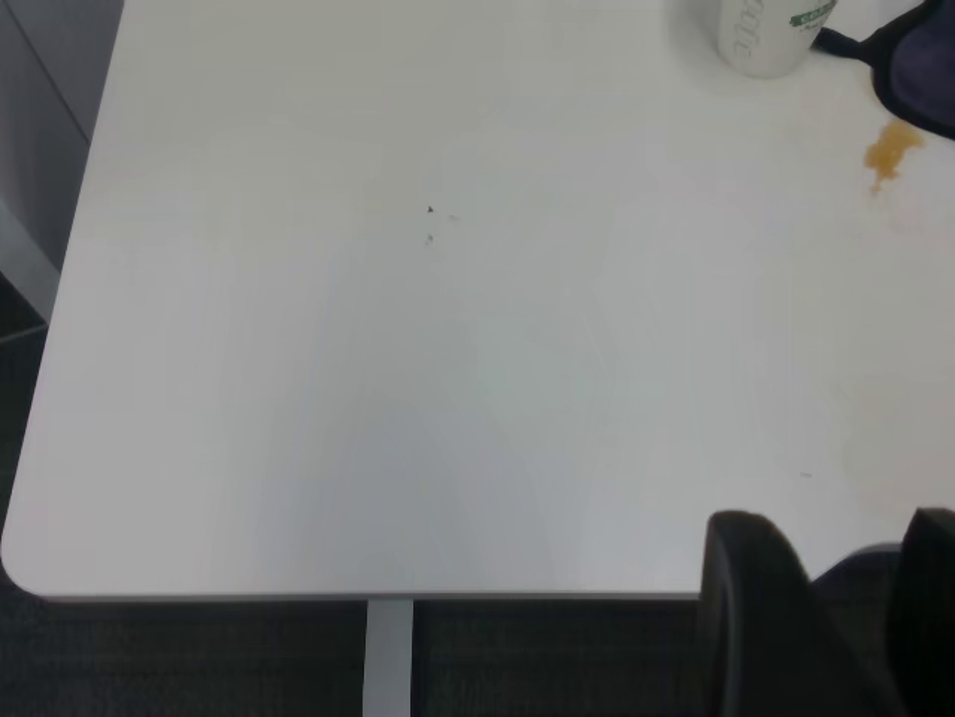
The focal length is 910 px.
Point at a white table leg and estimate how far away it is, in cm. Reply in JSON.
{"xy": [385, 695], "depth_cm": 133.0}
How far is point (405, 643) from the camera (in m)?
1.359
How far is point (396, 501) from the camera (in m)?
0.487
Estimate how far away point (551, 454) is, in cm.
49.7
